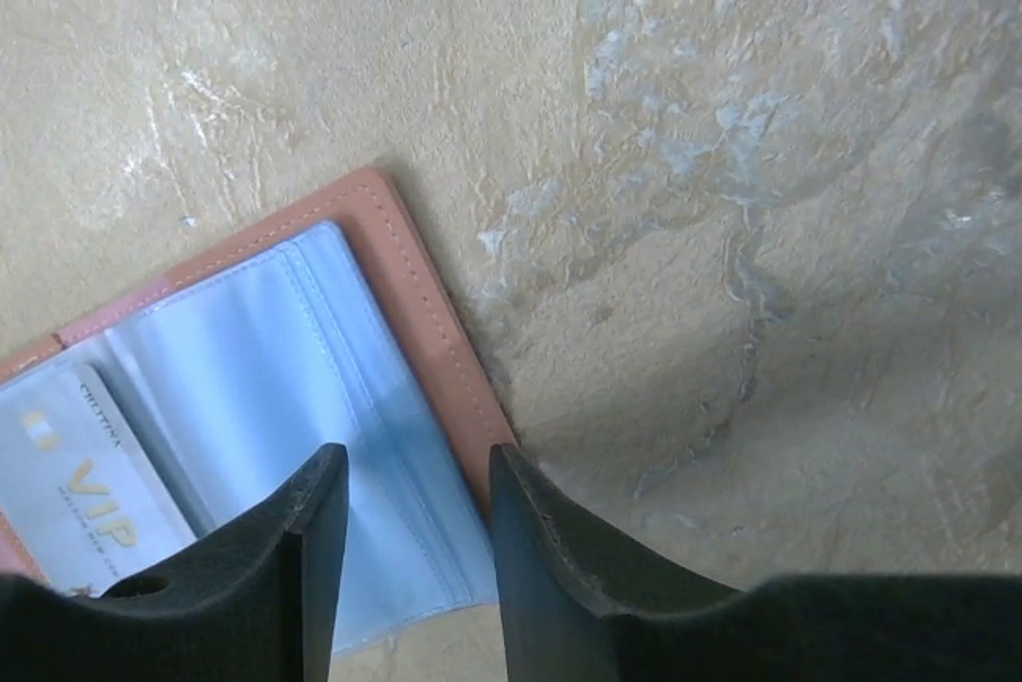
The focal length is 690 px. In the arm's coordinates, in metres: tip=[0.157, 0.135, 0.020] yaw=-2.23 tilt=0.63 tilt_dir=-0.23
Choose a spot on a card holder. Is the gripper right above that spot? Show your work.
Card holder: pixel (288, 347)
Spot straight below the gripper: (427, 447)
Error right in the image ≈ -0.031 m
Error up in the image ≈ 0.023 m
Image right, in the arm's axes = (cos(yaw), sin(yaw)) = (cos(-2.23), sin(-2.23)) = (-0.612, -0.790)
Image up, in the arm's axes = (-sin(yaw), cos(yaw)) = (0.790, -0.612)
Move = error right × image right + error up × image up = -0.031 × (-0.612, -0.790) + 0.023 × (0.790, -0.612) = (0.037, 0.010) m
New position = tip + move = (0.157, 0.135) + (0.037, 0.010) = (0.194, 0.145) m
Distance to move = √(0.037² + 0.010²) = 0.038 m
Lined up (within 0.02 m)? 0.038 ≥ 0.02, so no
